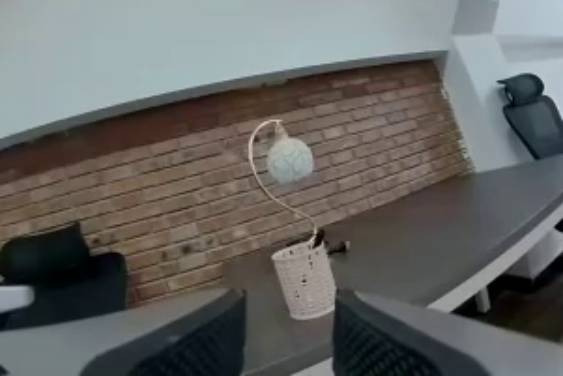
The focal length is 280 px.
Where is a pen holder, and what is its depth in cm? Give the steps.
Position in the image: (303, 270)
Endpoints: (281, 288), (331, 273)
Span in the image = √((331 − 281)² + (288 − 273)²) = 52 px
Actual span ≈ 7.9 cm
Distance from the camera = focal length × actual span / span in the image = 280 × 7.9 / 52 = 42.5 cm
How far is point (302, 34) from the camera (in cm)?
122.0
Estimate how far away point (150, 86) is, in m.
1.01
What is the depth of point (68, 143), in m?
1.01
